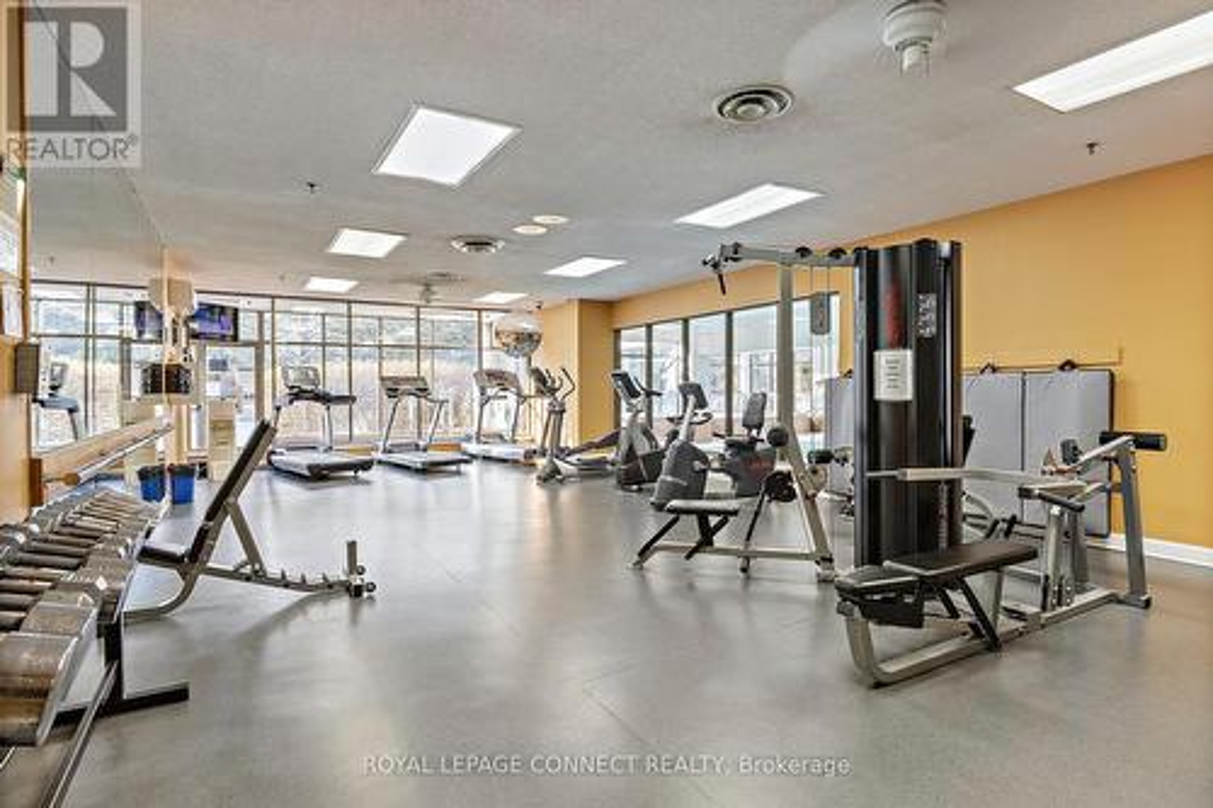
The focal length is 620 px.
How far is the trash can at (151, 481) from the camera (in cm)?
628.9
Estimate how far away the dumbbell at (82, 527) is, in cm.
175.9
